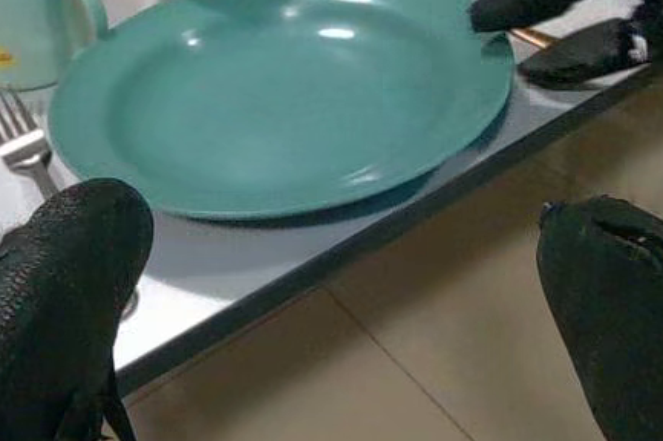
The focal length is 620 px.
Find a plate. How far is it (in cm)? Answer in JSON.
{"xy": [273, 94], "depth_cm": 35.1}
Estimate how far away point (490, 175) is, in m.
0.296
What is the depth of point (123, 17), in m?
0.466
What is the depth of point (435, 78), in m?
0.326
